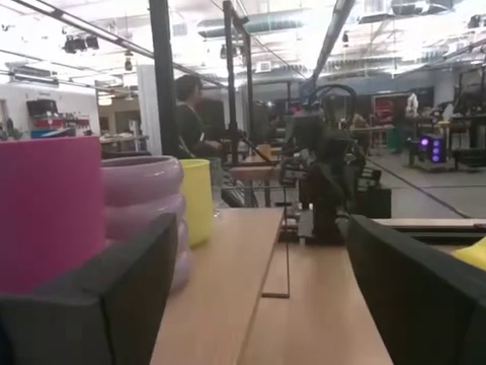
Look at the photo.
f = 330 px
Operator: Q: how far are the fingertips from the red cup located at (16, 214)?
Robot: About 11.9 cm
